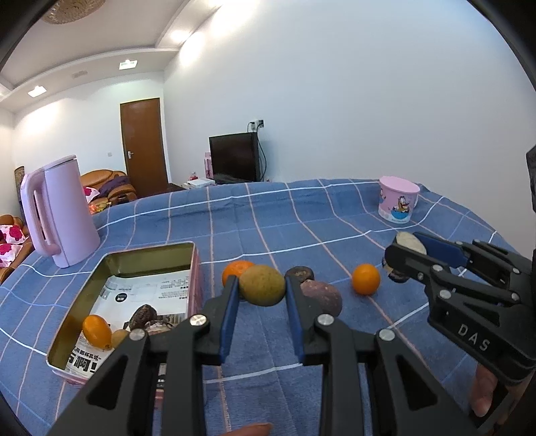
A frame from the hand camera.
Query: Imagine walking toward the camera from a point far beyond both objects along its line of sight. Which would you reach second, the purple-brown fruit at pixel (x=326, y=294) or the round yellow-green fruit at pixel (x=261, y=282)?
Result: the round yellow-green fruit
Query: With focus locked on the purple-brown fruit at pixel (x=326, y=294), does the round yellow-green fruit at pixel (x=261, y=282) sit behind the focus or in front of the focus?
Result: in front of the focus
